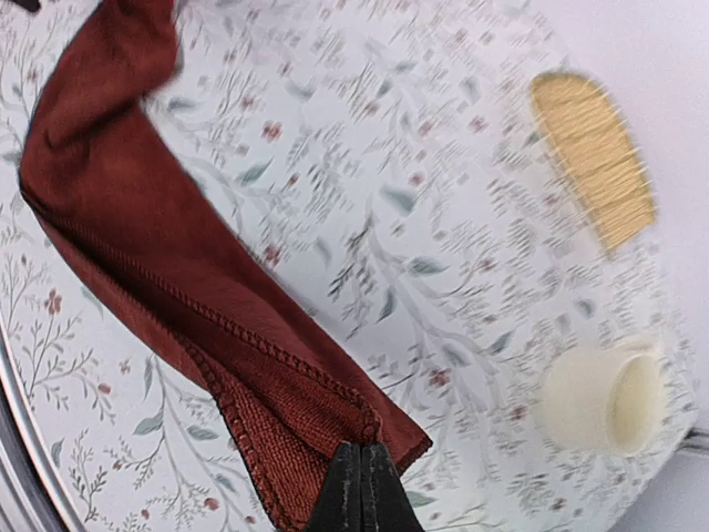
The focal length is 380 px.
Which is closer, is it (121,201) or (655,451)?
(121,201)

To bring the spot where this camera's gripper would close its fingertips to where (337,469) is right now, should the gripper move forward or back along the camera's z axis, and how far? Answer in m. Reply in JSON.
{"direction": "back", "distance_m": 0.017}

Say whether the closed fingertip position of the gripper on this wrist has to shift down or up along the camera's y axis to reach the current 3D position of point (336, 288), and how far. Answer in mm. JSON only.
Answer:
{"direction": "up", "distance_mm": 34}

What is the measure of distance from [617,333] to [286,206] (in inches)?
14.39

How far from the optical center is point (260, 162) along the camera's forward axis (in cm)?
28.6

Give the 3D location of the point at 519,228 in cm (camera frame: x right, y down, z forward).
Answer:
(15.3, -3.3, 33.1)

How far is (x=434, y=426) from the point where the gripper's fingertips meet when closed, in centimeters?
21.0

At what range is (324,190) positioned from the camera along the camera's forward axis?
11.56 inches

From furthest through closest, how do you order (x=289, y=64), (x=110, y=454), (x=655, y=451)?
(x=655, y=451) → (x=289, y=64) → (x=110, y=454)

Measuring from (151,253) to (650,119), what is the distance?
21.71 inches

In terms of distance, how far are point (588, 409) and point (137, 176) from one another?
1.298 ft

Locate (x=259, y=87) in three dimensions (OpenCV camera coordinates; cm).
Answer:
(-8.4, -15.4, 29.8)

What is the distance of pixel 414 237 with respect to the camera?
0.304 metres

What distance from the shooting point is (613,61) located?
35.8 cm

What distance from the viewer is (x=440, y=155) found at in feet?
1.065

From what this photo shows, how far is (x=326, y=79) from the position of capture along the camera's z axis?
0.314 m

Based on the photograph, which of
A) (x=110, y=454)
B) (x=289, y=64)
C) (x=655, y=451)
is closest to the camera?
(x=110, y=454)

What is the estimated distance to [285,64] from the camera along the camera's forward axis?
0.308m

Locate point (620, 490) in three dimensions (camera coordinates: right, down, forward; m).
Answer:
(0.311, 0.266, 0.311)

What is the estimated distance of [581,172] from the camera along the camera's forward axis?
0.354 meters

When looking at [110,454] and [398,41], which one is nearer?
[110,454]

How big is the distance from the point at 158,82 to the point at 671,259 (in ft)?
2.067

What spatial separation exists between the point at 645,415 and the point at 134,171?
1.576 feet

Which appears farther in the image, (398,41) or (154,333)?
(398,41)

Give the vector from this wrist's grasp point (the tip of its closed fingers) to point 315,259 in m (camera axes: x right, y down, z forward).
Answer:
(-0.032, -0.055, 0.188)

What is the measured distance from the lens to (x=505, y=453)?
0.288 m

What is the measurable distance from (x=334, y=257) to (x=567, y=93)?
0.339 m
